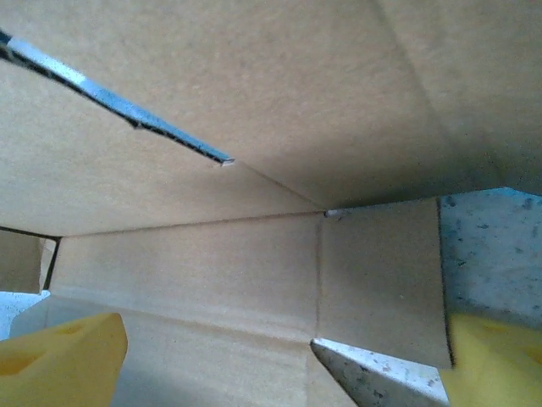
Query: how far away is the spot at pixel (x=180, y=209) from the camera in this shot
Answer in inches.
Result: about 5.7 in
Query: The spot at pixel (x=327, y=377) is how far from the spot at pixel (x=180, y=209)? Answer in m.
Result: about 0.088 m
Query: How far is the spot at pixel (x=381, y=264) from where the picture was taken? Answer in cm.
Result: about 10.6 cm
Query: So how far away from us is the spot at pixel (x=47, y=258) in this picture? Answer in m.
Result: about 0.293 m
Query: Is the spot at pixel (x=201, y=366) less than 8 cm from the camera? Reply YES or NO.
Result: NO
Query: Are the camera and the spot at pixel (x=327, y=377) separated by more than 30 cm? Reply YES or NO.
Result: NO
